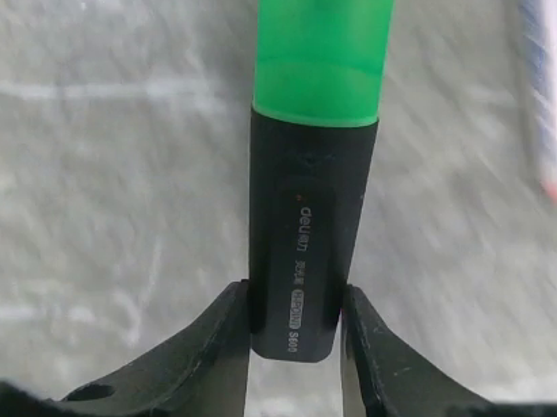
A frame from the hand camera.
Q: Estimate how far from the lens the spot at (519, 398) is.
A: 0.227 meters
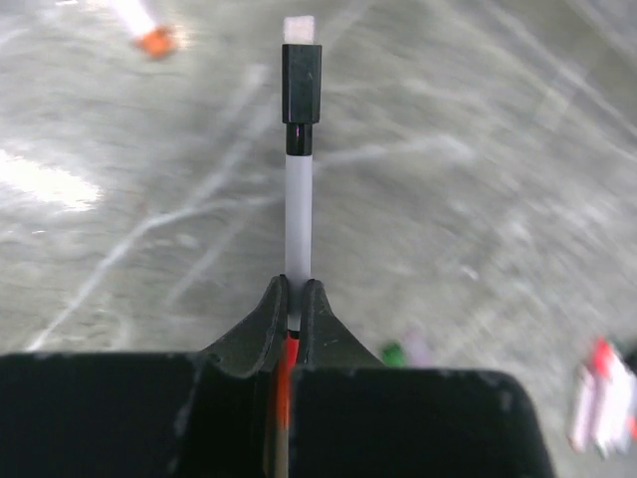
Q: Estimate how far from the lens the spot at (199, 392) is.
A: 0.038 meters
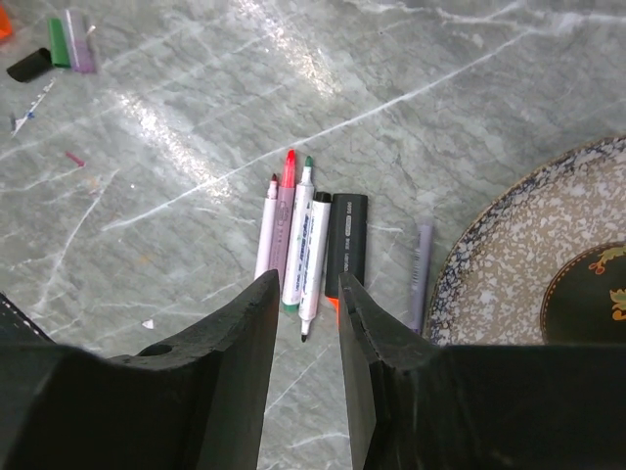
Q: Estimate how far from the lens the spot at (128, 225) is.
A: 0.291 meters
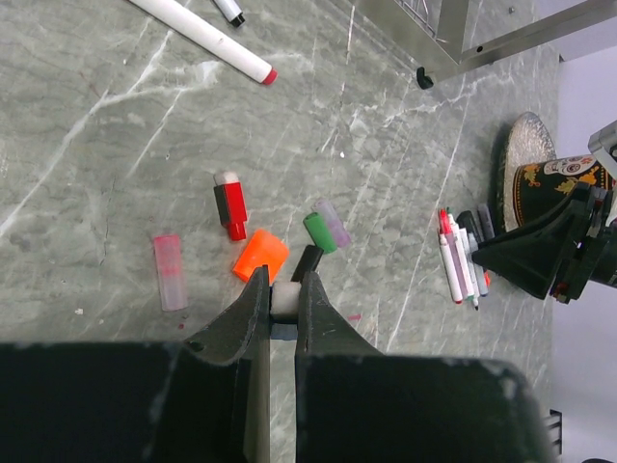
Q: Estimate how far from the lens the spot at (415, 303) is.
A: 0.365 meters
